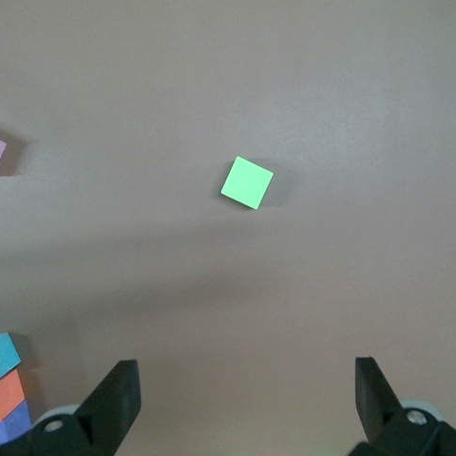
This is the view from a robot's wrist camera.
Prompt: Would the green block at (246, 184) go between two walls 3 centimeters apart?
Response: No

